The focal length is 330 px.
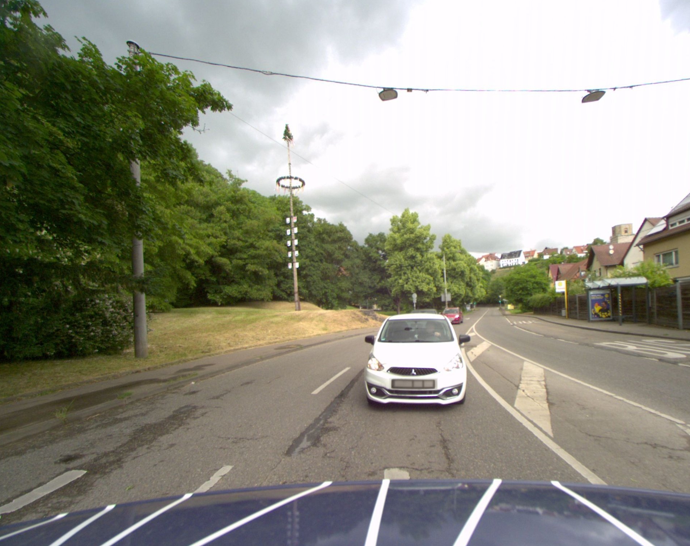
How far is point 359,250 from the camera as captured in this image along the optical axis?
65.9 metres

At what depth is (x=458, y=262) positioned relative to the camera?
185ft

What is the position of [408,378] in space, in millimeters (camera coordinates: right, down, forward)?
(916, 1494, 4475)

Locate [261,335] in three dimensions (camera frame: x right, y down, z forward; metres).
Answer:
(-4.31, 3.34, 17.75)

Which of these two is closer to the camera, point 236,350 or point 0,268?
point 0,268

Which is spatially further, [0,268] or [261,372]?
[261,372]

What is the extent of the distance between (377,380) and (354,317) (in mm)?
23669

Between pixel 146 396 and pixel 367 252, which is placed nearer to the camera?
pixel 146 396

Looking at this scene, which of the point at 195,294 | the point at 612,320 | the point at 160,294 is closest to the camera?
the point at 160,294

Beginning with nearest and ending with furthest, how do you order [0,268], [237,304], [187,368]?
1. [0,268]
2. [187,368]
3. [237,304]

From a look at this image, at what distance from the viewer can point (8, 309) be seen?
26.6 feet

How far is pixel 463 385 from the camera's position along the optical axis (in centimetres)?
456

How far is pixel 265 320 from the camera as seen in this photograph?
987 inches

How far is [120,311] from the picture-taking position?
40.9 feet

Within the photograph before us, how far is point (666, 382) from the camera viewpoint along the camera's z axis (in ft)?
19.4

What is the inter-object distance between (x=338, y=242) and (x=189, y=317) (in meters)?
40.7

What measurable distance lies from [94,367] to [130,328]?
229 cm

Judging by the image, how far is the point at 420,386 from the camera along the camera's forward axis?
4539 mm

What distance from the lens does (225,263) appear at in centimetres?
3707

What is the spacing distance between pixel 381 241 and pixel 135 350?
58321 mm

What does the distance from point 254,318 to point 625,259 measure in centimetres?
4581

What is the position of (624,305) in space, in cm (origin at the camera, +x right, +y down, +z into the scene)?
(1781, 194, 1876)

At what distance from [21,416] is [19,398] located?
4.83 feet
